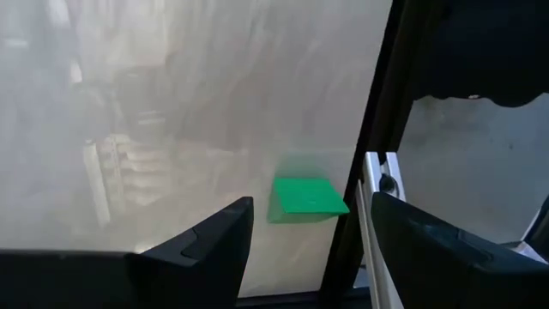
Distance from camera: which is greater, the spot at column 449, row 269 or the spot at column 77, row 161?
The spot at column 77, row 161, I'd say.

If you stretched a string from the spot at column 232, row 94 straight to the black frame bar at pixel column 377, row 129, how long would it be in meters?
Close to 0.075 m.

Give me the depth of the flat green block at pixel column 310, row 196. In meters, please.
It's roughly 0.139 m from the lens.

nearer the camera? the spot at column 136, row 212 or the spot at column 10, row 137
The spot at column 10, row 137, by the look of it.

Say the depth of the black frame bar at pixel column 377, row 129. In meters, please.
Roughly 0.143 m from the viewpoint.

